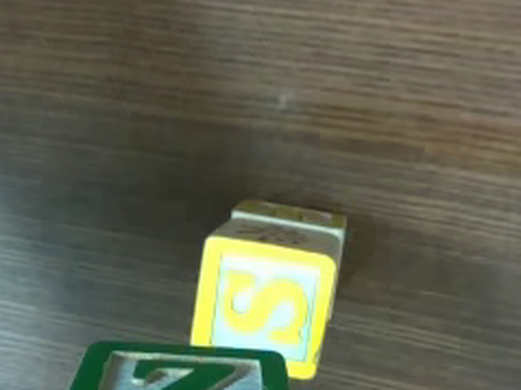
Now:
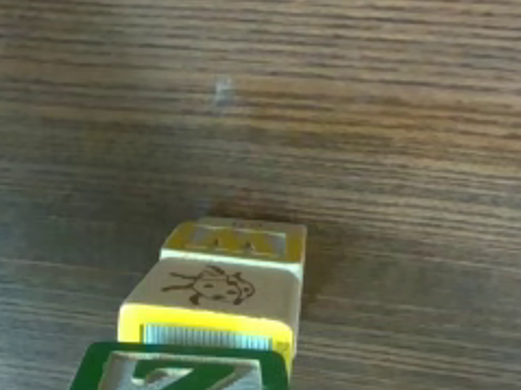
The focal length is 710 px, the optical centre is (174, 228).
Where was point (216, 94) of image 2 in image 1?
[280, 103]
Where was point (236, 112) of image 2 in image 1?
[295, 119]
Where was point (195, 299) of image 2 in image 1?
[263, 236]
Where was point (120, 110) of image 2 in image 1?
[199, 110]
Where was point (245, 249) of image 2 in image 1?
[298, 217]
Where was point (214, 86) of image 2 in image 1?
[278, 96]
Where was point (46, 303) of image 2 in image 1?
[120, 270]
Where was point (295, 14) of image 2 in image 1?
[350, 42]
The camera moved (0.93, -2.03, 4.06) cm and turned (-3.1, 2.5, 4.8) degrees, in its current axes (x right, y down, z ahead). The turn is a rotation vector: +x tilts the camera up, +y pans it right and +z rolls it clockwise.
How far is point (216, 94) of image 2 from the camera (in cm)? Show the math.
Same point in image 1: (280, 103)
Lens distortion: small
Without the rotation = (280, 103) rotated by (3.1, -2.5, -4.8) degrees = (237, 57)
Parallax in y = 57 - 94 = -37 px
Pixels from centre = 57 - 228 = -171 px
Depth = (focal length · move down - pixels from centre · move ahead) / parallax = (710 · (-2.03) - (-171) · 4.06) / (-37) = (-1441.3 - (-694.26)) / (-37) = -747.04 / (-37) = 20.2 cm
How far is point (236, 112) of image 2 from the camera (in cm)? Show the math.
Same point in image 1: (295, 119)
Lens distortion: small
Without the rotation = (295, 119) rotated by (3.1, -2.5, -4.8) degrees = (253, 72)
Parallax in y = 72 - 112 = -40 px
Pixels from centre = 72 - 228 = -156 px
Depth = (focal length · move down - pixels from centre · move ahead) / parallax = (710 · (-2.03) - (-156) · 4.06) / (-40) = (-1441.3 - (-633.36)) / (-40) = -807.94 / (-40) = 20.2 cm
